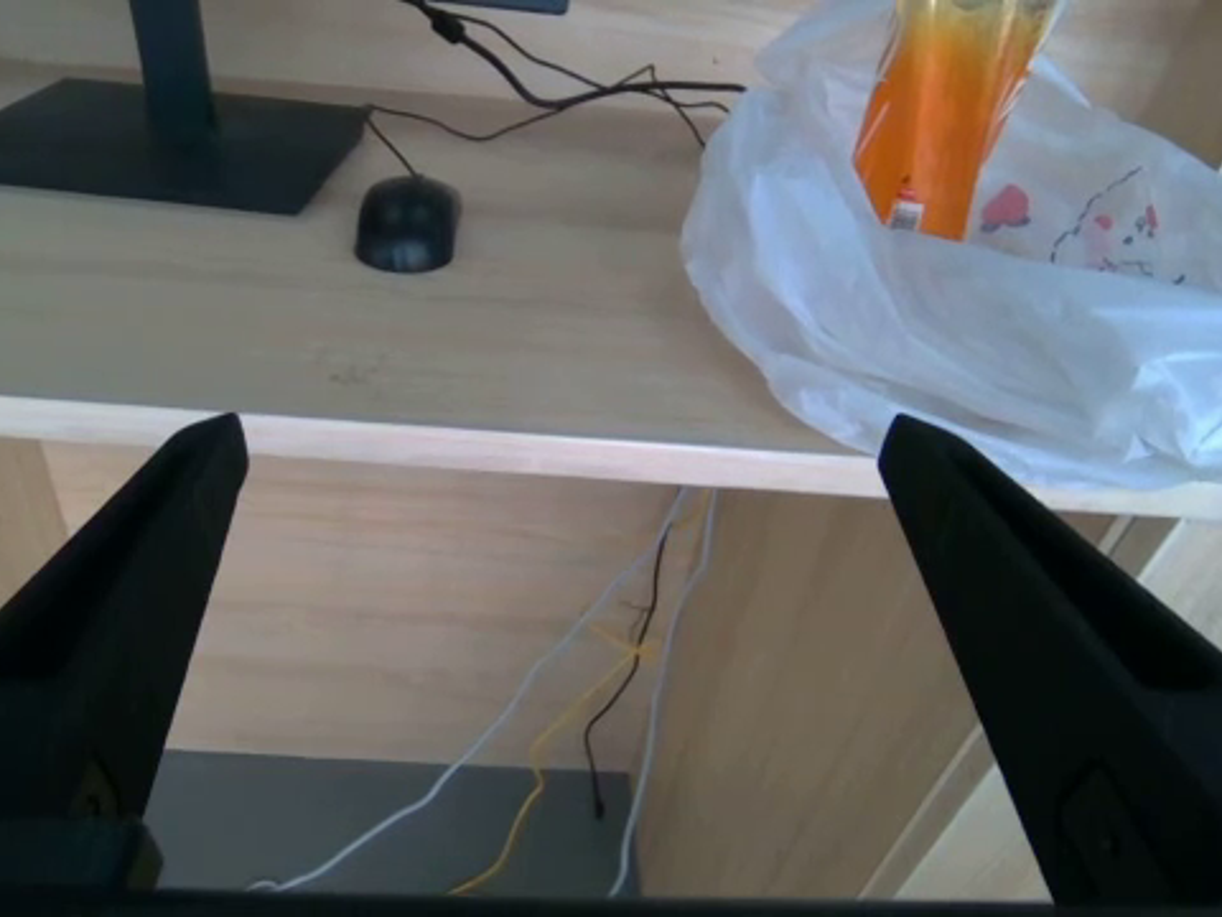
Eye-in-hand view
Q: Which of the bottle and the bag is at the greater distance from the camera?
A: The bottle.
Q: The mouse: how wide?
A: 49 mm.
